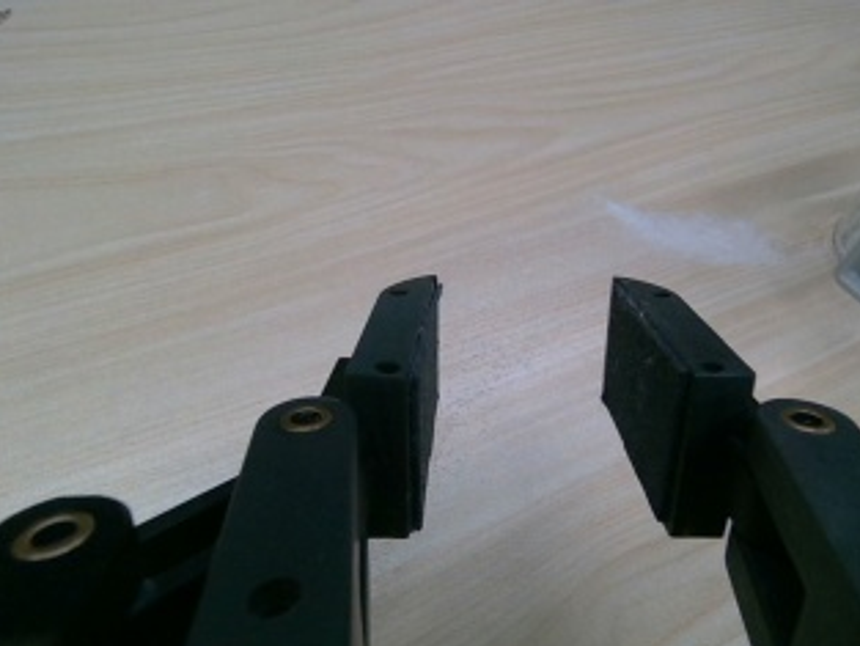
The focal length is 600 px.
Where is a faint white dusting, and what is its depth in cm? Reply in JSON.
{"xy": [718, 240], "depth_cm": 21.9}
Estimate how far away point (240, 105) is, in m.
0.231
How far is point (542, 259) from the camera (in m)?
0.199
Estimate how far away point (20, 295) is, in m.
0.163
